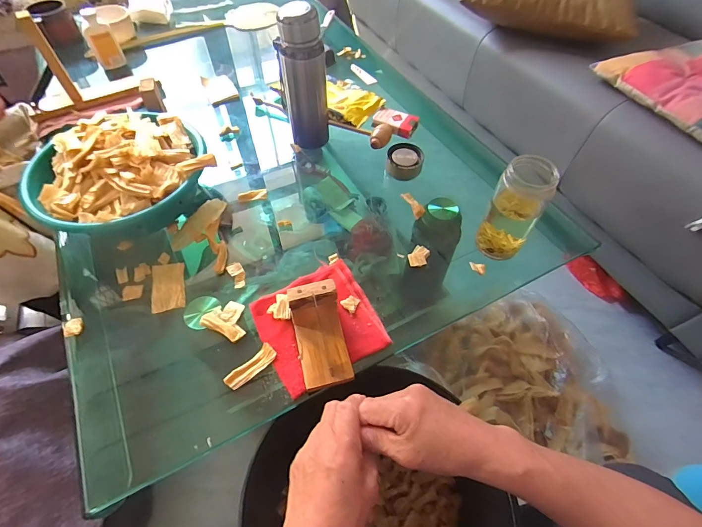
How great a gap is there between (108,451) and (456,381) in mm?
618

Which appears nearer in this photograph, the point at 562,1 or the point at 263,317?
the point at 263,317

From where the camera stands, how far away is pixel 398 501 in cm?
62.1

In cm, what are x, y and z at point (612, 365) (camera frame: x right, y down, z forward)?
(68.6, 26.6, 95.7)

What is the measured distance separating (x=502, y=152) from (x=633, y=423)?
0.810 meters

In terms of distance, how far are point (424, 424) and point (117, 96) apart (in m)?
0.896

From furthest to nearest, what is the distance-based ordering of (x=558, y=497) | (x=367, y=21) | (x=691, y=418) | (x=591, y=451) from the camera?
1. (x=367, y=21)
2. (x=691, y=418)
3. (x=591, y=451)
4. (x=558, y=497)

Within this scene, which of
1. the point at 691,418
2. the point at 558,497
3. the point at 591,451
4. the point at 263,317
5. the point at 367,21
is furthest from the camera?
the point at 367,21

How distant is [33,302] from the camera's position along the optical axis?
75.7 centimetres

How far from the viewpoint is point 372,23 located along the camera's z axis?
4.513 ft

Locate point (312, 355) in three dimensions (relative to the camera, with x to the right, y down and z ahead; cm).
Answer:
(-4.9, 11.7, 46.5)

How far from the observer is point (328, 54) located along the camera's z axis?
878 mm

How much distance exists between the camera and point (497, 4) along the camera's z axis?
2.828 feet

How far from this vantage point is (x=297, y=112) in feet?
2.189

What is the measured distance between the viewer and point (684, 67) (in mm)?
769

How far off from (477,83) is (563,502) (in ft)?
3.488

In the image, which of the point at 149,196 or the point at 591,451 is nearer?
the point at 149,196

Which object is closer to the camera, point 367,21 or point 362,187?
point 362,187

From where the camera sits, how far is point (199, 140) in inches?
23.99

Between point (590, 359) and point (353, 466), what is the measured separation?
2.692 feet

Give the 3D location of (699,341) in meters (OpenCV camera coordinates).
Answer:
(0.908, 0.203, 0.953)

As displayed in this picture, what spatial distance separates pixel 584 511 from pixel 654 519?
0.059m

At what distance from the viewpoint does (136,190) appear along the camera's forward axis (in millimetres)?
522
